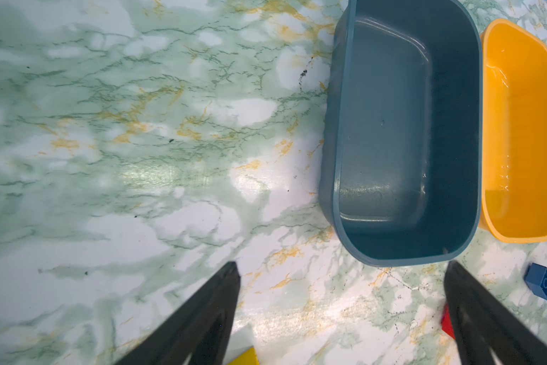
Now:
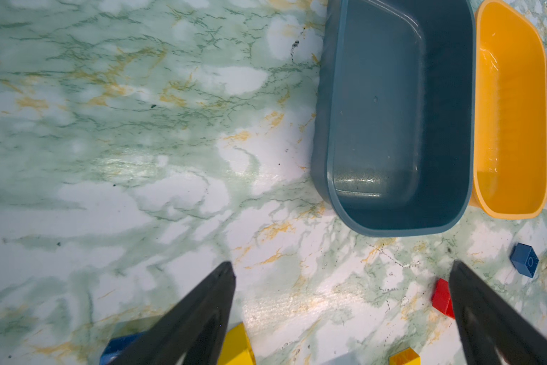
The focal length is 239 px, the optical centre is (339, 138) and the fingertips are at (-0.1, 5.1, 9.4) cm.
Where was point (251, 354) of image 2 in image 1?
out of view
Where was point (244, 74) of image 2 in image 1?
[255, 106]
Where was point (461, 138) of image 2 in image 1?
[468, 161]
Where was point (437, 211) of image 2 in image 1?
[445, 235]
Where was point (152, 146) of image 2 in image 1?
[170, 178]
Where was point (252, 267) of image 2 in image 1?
[262, 292]
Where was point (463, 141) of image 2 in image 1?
[470, 164]
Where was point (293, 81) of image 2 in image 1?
[301, 109]
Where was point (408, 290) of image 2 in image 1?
[417, 313]
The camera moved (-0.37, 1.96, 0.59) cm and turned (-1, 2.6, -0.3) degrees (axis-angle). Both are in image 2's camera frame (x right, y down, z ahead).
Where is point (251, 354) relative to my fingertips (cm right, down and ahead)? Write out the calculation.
In image 1: out of view, so can't triangulate
Depth by eye ≈ 19.1 cm
Right of the camera ≈ -7.1 cm
Down from the camera ≈ 16.3 cm
Offset = (right, down, depth) - fingertips = (-7.1, 16.3, 19.1) - (-0.1, 5.1, 9.4) = (-7.0, 11.2, 9.7) cm
Between the fingers? no
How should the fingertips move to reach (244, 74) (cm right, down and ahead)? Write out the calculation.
In image 1: (255, 106)
Lens distortion: small, but non-square pixels can throw off triangulation
Depth by eye ≈ 20.7 cm
Right of the camera ≈ -8.4 cm
Down from the camera ≈ -5.1 cm
Offset = (right, down, depth) - fingertips = (-8.4, -5.1, 20.7) - (-0.1, 5.1, 9.4) = (-8.3, -10.2, 11.3) cm
Between the fingers? no
